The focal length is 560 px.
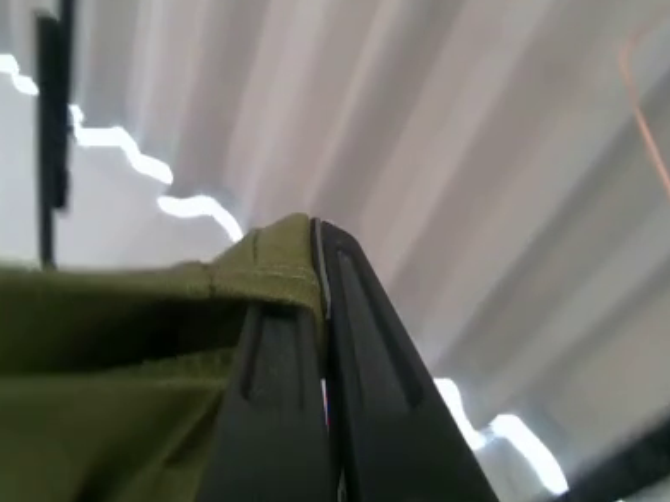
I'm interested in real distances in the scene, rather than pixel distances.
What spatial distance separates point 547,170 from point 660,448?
28.03 inches

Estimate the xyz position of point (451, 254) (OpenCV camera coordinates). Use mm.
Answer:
(255, 8, 1286)

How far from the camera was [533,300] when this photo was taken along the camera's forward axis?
119.9 cm

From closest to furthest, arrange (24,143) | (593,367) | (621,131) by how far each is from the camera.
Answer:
(621,131) → (593,367) → (24,143)

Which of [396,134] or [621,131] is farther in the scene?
[396,134]

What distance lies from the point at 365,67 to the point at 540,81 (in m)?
0.339

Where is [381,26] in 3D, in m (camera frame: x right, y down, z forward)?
(0.089, -0.446, 1.125)

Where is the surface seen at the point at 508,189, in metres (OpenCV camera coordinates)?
(0.338, -0.122, 1.153)

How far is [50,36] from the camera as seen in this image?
619mm

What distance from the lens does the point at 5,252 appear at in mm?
1212

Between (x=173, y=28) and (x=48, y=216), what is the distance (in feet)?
2.530

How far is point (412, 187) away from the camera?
4.114ft

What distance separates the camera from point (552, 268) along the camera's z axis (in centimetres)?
115.2

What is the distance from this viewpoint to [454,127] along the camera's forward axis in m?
1.149

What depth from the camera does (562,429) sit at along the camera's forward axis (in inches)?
52.08

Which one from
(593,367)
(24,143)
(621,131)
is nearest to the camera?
(621,131)

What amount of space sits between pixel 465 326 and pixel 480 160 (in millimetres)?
369

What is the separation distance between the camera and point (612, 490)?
0.489m

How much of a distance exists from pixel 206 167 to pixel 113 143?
358mm

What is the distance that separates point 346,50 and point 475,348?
0.720 metres

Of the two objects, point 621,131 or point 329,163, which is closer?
point 621,131

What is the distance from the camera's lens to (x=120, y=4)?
1415 millimetres
